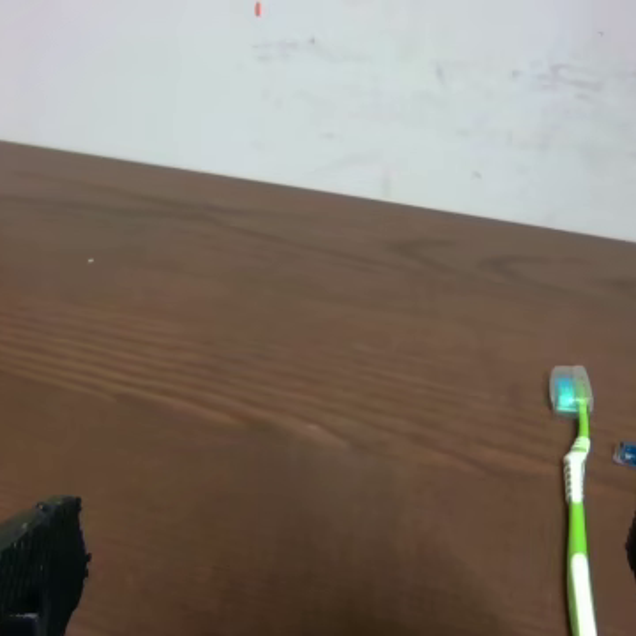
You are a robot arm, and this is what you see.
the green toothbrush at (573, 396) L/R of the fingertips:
Right
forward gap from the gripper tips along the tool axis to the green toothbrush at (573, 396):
0.228 m
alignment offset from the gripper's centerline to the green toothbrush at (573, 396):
Right by 0.140 m, down by 0.127 m
